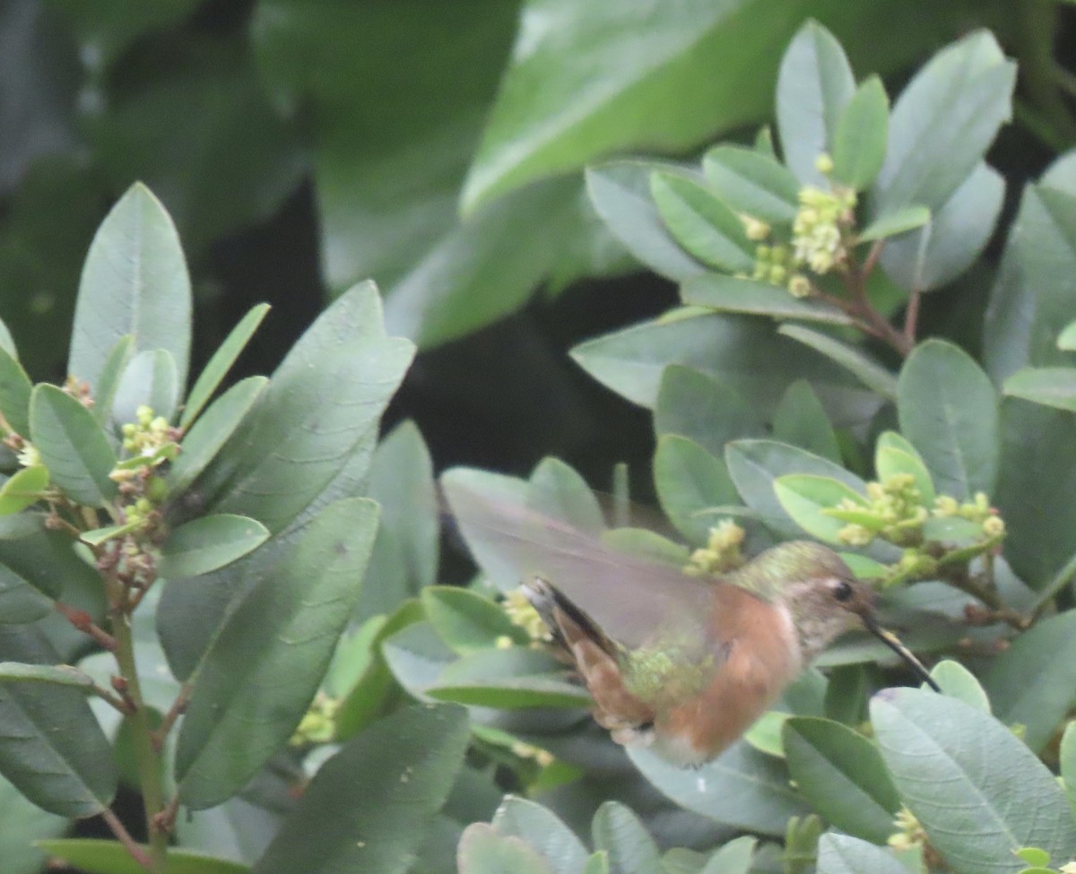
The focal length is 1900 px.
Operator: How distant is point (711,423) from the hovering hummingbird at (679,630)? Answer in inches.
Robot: About 1.4 in apart.
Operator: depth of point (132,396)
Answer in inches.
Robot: The camera is 11.5 in from point (132,396).
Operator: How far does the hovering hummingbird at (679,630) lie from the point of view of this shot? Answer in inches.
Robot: Maybe 12.9 in.
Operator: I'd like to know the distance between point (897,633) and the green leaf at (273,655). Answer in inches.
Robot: roughly 3.9 in
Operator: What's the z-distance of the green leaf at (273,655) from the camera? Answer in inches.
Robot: Around 11.1 in.
